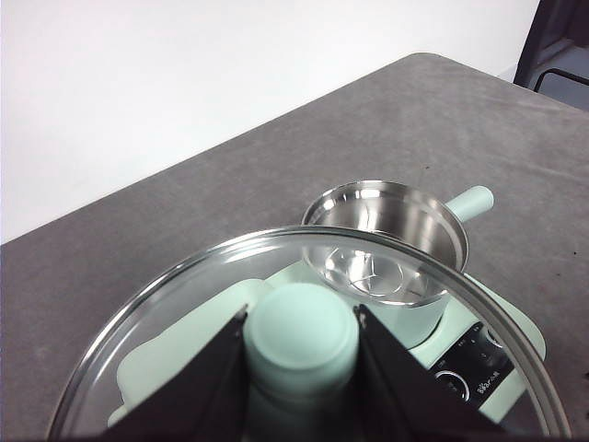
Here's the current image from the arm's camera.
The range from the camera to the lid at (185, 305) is 0.165 m.
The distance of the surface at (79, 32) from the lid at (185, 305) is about 0.488 m.
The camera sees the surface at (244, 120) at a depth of 0.758 m.
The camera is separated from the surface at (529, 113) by 0.813 m.
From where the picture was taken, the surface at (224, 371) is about 0.089 m away.
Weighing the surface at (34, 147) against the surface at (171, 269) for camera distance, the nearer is the surface at (171, 269).
